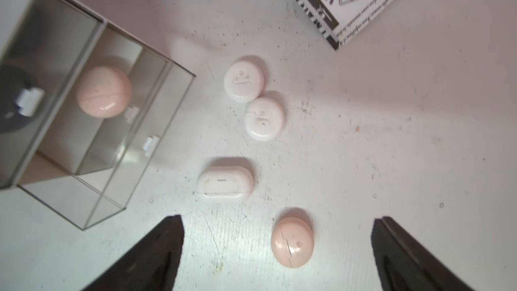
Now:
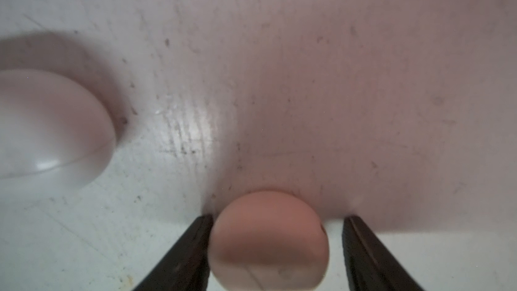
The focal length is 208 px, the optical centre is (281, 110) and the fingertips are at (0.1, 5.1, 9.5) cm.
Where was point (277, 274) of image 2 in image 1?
[296, 252]
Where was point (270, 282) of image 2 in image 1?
[293, 257]
